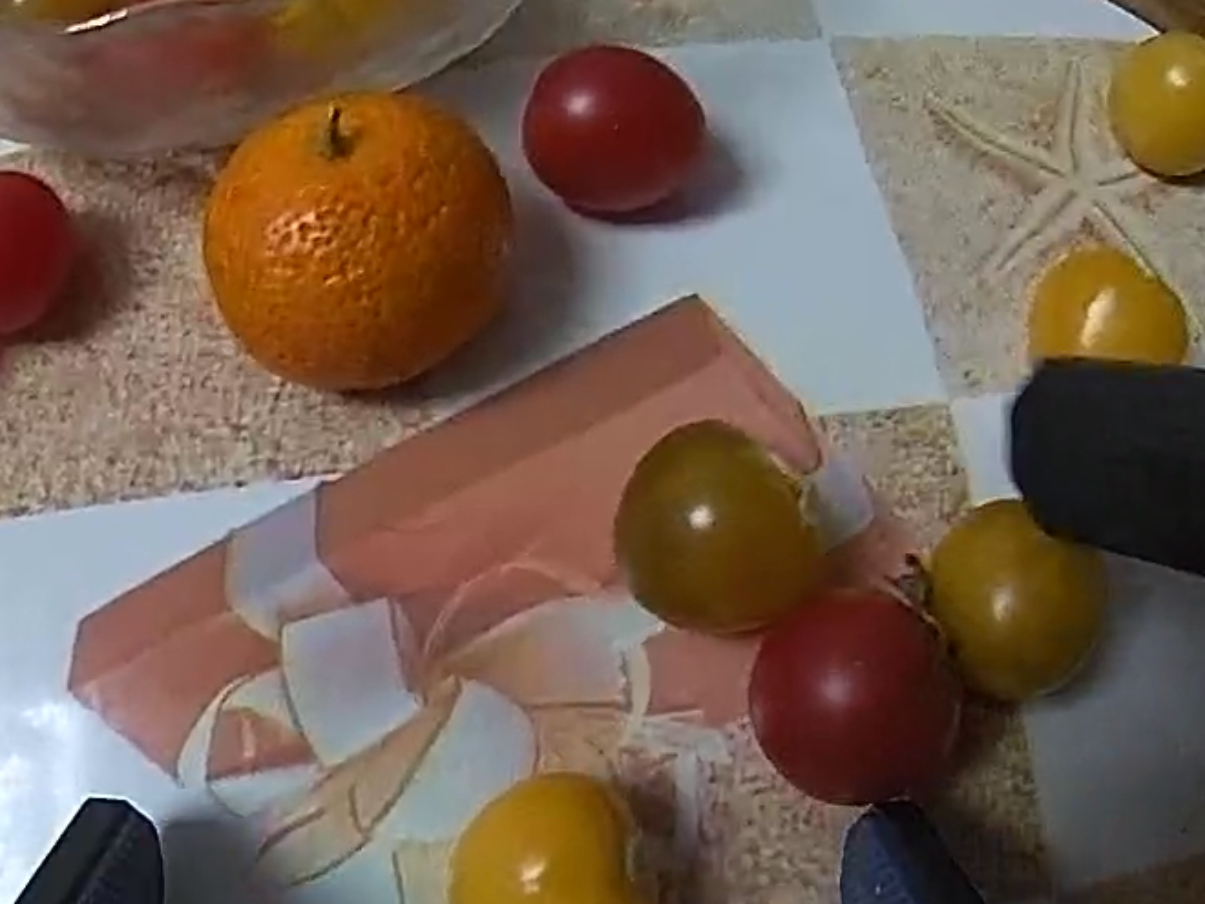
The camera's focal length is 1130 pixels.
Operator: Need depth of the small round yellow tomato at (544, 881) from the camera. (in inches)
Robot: 4.1 inches
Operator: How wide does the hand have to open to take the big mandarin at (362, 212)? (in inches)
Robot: 1.4 inches
